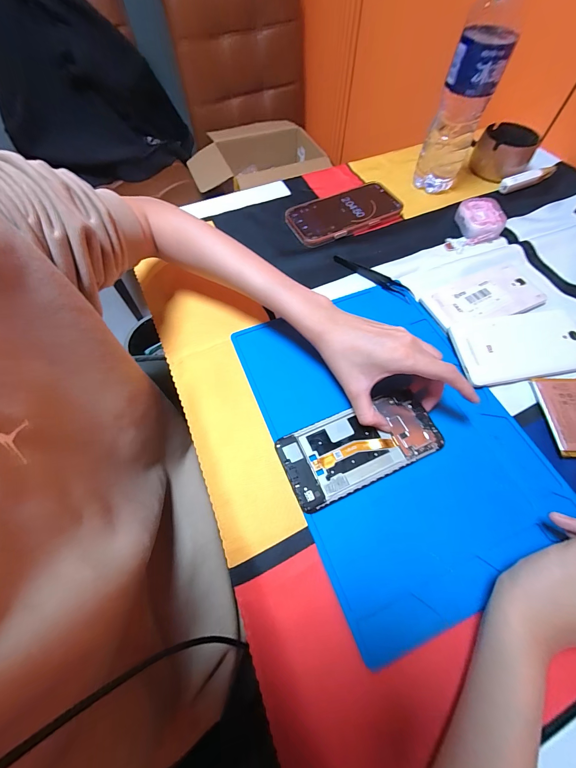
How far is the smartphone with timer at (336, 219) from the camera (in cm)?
44.7
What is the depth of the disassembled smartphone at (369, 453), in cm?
28.4
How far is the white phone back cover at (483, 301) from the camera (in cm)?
36.7
